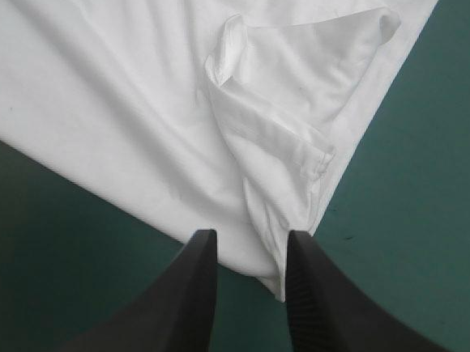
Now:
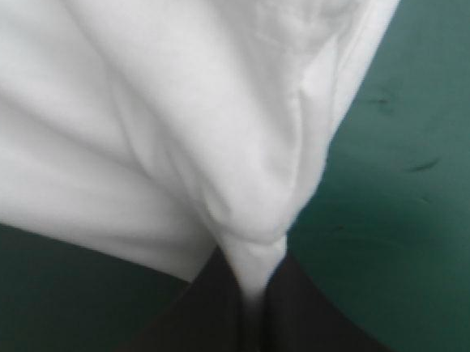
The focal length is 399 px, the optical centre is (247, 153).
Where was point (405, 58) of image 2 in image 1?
[342, 197]
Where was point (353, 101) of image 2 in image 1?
[324, 209]
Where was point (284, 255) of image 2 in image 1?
on the gripper
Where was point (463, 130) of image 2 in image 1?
[362, 225]
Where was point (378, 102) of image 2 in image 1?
[333, 211]
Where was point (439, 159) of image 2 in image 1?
[354, 235]
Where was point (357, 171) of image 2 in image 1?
[324, 236]
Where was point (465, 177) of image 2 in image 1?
[363, 243]
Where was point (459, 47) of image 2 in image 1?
[360, 196]
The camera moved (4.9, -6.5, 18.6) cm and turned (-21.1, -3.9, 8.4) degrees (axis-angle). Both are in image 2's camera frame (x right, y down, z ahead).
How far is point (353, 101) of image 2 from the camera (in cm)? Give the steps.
In image 1: (324, 209)
Lens distortion: small
Without the rotation = (324, 209) rotated by (21.1, 3.9, -8.4) degrees = (351, 46)
Shift in y = 46 - 101 = -55 px
Pixels from centre = 46 - 153 = -107 px
Depth = (focal length * move down - pixels from centre * move ahead) / shift = (399 * (-6.5) - (-107) * 18.6) / (-55) = (-2593.5 - (-1990.2)) / (-55) = -603.3 / (-55) = 11.0 cm
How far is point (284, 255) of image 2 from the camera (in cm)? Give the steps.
In image 1: it moves with the camera, so can't triangulate
Depth ~ 10.1 cm
